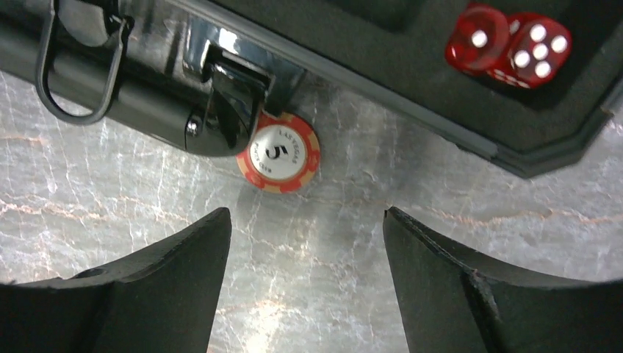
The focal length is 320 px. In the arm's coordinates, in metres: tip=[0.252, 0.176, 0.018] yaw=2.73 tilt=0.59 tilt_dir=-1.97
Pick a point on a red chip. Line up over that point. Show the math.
Red chip: at (280, 158)
Where the gripper would land: (307, 203)
Gap right in the picture ≈ -0.013 m
Gap up in the picture ≈ 0.024 m
Picture right, in the arm's axes = (cos(yaw), sin(yaw)) = (cos(2.73), sin(2.73)) = (-0.916, 0.400)
Picture up, in the arm's axes = (-sin(yaw), cos(yaw)) = (-0.400, -0.916)
Move = gap right × picture right + gap up × picture up = -0.013 × (-0.916, 0.400) + 0.024 × (-0.400, -0.916) = (0.002, -0.027) m
New position = tip + move = (0.252, 0.176) + (0.002, -0.027) = (0.254, 0.149) m
Distance to move = √(0.002² + (-0.027)²) = 0.027 m
Already lined up (within 0.02 m)? 0.027 ≥ 0.02, so no
